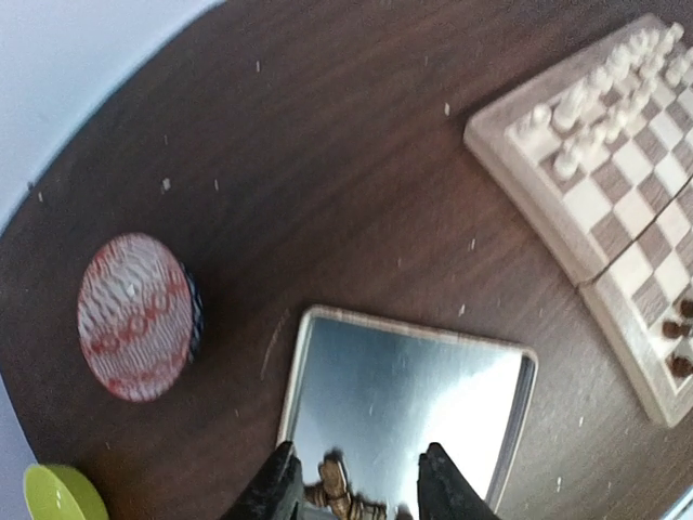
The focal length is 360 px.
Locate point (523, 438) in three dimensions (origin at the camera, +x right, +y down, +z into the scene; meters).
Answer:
(0.123, 0.123, 0.230)

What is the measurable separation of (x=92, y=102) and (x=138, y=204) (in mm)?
198

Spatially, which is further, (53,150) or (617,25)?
(53,150)

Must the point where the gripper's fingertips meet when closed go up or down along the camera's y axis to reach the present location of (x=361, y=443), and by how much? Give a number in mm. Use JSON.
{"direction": "down", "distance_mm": 72}

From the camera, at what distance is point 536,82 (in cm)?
23.8

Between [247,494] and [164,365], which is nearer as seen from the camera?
[247,494]

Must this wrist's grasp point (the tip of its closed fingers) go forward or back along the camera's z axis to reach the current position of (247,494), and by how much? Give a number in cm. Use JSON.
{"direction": "back", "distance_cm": 2.7}

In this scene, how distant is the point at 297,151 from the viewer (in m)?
0.282

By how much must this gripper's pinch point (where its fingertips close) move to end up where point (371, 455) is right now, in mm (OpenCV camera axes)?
(10, 81, 149)

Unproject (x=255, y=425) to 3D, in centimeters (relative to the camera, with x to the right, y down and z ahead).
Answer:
(-7.8, 11.9, 25.8)

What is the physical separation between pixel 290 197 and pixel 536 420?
9.93 inches

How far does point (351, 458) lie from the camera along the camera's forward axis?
244 millimetres

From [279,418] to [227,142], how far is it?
233 millimetres

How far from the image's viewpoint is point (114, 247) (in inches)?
9.21

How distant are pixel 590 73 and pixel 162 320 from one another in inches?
16.30

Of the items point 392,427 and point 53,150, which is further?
point 53,150

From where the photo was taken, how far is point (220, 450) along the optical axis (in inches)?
10.17

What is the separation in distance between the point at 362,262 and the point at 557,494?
0.789 feet

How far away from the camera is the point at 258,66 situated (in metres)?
0.301

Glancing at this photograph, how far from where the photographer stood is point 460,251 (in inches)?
10.02

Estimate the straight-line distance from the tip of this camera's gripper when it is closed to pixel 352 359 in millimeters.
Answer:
160

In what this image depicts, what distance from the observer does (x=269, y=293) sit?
26.9 cm

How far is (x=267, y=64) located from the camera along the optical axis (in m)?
0.299

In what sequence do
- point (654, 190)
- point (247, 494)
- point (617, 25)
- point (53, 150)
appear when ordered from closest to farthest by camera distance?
point (247, 494), point (654, 190), point (617, 25), point (53, 150)

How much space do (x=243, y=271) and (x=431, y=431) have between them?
18.5cm

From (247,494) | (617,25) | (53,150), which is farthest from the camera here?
(53,150)

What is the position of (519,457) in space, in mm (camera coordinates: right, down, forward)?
(121, 139, 229)
